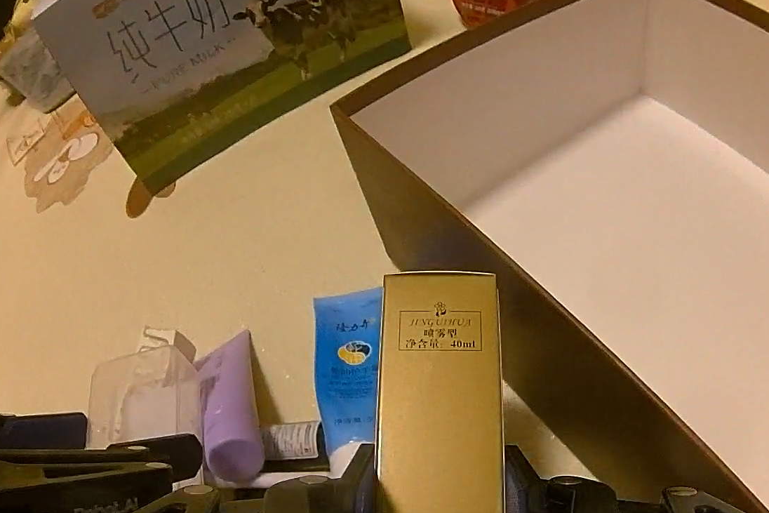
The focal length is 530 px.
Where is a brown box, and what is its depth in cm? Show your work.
Pixel: (441, 509)
Edge pixels: (376, 436), (501, 438)
Apparent size = √((501 − 376)² + (438 − 436)²) = 125 px
True size ≈ 3.1 cm
Distance = focal length × true size ÷ apparent size = 530 × 3.1 ÷ 125 = 13.1 cm
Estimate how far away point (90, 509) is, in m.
0.112
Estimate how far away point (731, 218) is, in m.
0.293
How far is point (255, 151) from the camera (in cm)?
40.0
